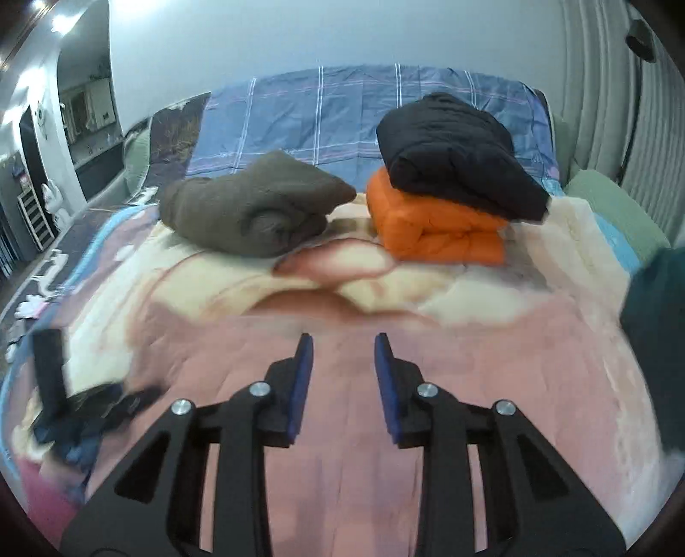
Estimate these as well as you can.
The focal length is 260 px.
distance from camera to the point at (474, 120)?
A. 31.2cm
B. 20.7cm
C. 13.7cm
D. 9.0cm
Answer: A
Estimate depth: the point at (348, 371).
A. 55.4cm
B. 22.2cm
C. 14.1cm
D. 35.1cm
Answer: B
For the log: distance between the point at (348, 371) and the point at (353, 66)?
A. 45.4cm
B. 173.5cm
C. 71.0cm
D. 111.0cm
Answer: D
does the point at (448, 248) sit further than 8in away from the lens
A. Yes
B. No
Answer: A
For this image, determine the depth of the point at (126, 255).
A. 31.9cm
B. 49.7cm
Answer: B
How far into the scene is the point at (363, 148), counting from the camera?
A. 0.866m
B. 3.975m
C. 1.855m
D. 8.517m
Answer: A
